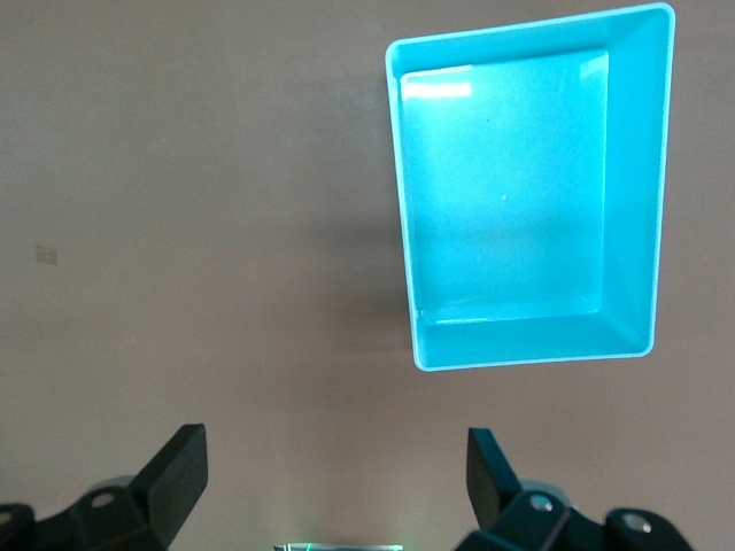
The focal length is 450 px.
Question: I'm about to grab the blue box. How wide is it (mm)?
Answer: 259 millimeters.

